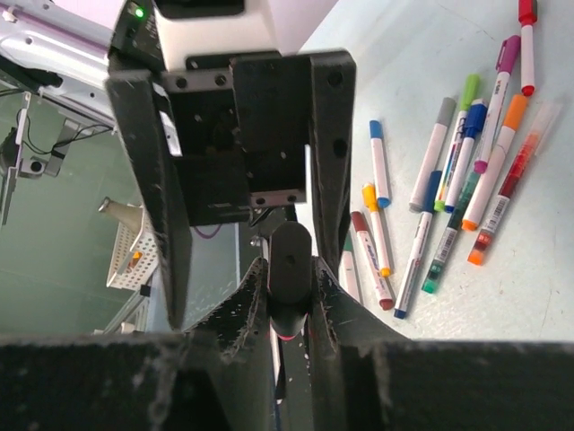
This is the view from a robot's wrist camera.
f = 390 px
The segment joining the thick black highlighter seen at <290, 256> and point <337, 134> has a length of 9.3 centimeters.
In this image, the depth of the thick black highlighter seen at <290, 256> is roughly 11.6 centimeters.
From where the picture was taken, point <91, 219> is about 164.6 centimeters away.
In camera coordinates, point <88, 127> has a depth of 87.7 centimeters.
The distance from the camera to point <337, 134> is 18.9 centimeters.
Point <112, 282> lies at roughly 95.5 centimeters from the camera.
